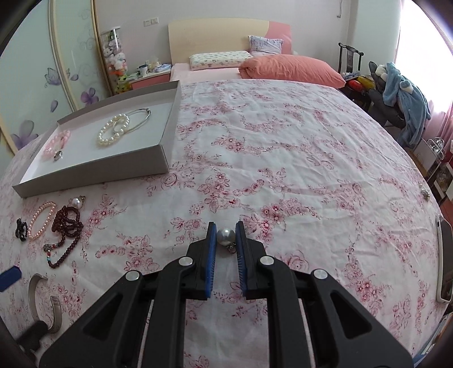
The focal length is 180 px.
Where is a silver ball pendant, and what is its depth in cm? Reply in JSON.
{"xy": [225, 235], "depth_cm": 12.1}
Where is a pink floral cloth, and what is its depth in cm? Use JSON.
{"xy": [288, 158], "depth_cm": 18.0}
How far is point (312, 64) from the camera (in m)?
0.892
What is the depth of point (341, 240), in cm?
11.8
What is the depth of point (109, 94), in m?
1.682
